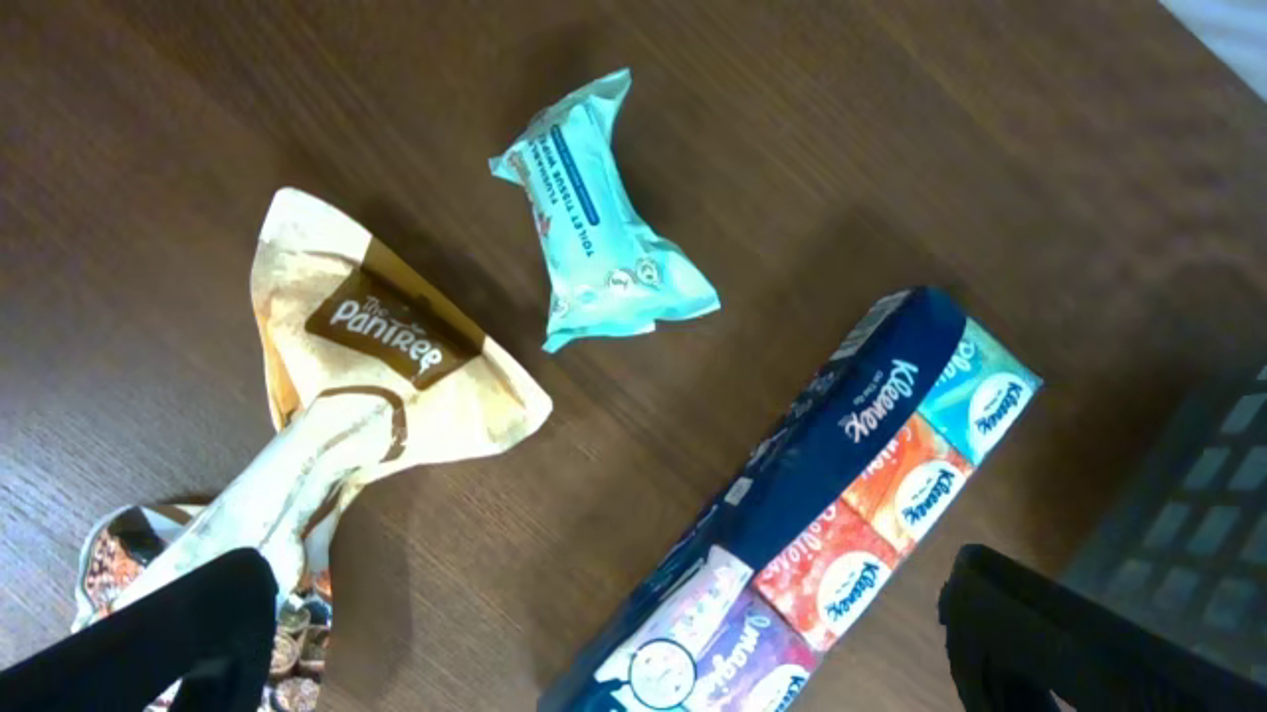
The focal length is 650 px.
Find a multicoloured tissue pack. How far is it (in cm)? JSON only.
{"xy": [767, 580], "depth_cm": 26.6}
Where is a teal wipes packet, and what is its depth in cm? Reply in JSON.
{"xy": [626, 283], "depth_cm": 28.4}
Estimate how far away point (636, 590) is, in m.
0.31
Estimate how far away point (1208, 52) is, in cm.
39.8
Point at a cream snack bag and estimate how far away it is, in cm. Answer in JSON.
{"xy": [402, 394], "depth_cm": 27.1}
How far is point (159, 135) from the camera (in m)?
0.31
